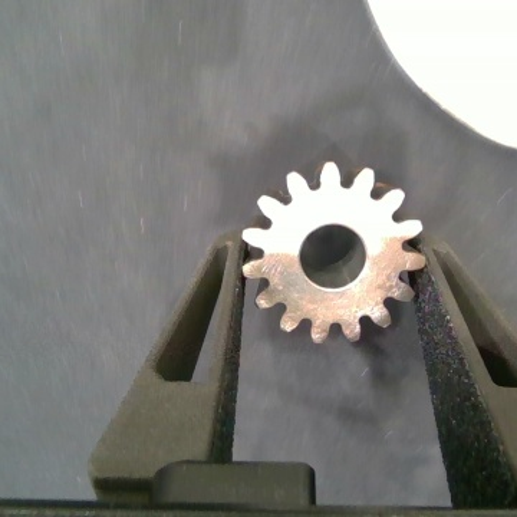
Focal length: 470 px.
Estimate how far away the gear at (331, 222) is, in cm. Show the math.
Real size ≈ 4.1 cm
Edges: (329, 162), (336, 322)
Apparent size = sqrt((336 - 329)^2 + (322 - 162)^2) = 160 px
Distance from the camera = focal length * real size / apparent size = 470 * 4.1 / 160 = 12.0 cm
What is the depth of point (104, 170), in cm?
14.5
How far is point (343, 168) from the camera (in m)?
0.146
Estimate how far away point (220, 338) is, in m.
0.085
